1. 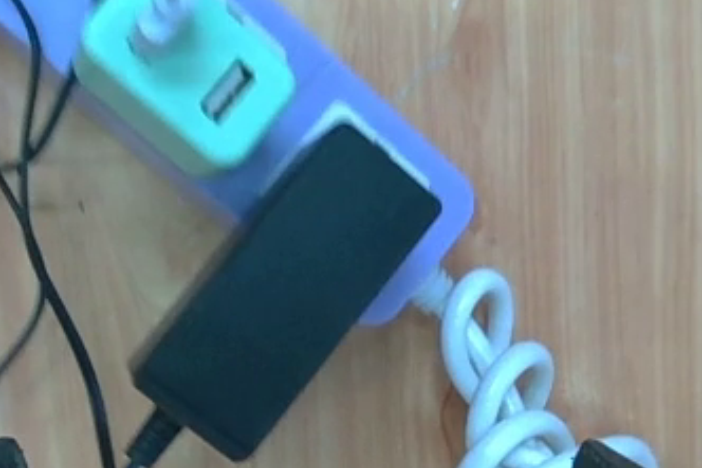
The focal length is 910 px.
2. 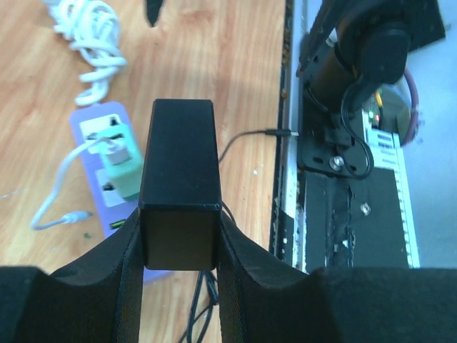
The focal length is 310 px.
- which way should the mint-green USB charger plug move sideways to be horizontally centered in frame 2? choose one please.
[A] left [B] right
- B
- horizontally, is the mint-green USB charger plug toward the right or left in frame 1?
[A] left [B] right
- A
